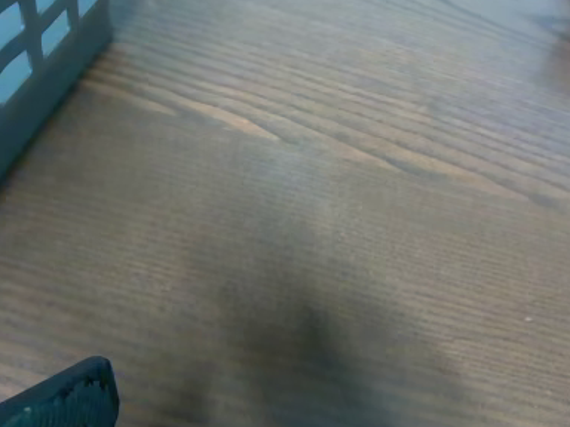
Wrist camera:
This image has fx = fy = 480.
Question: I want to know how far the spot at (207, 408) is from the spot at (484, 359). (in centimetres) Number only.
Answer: 12.6

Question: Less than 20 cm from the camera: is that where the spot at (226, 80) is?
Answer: no

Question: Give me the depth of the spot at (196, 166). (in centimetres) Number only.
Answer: 26.5

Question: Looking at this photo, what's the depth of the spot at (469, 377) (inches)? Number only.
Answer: 8.3

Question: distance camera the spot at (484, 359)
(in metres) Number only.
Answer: 0.216

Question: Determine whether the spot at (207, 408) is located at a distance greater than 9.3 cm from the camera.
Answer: yes

